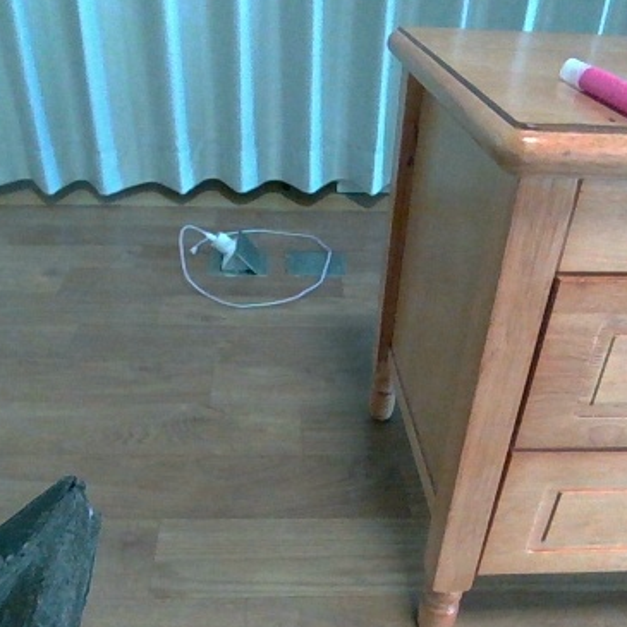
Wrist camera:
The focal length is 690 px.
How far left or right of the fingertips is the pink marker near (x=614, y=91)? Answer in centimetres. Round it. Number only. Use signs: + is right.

19

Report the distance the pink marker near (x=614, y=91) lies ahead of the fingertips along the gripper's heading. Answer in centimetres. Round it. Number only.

38

